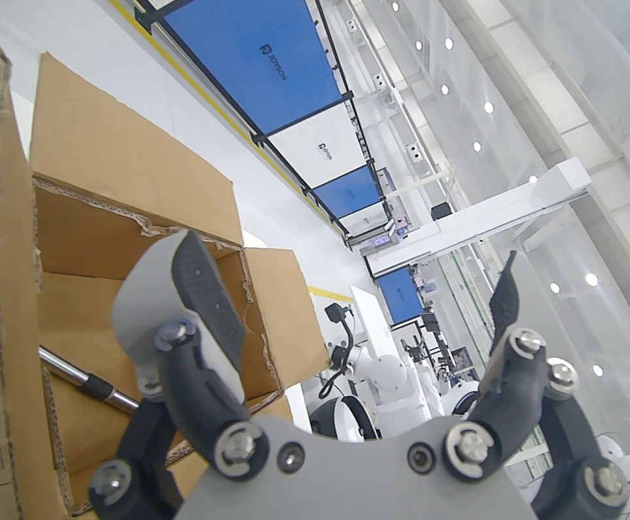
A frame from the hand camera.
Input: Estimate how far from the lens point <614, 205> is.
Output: It's 3.80 m away.
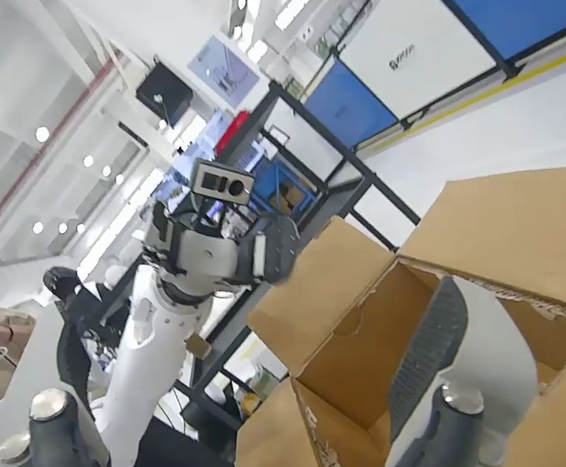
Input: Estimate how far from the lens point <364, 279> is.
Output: It's 0.57 m away.
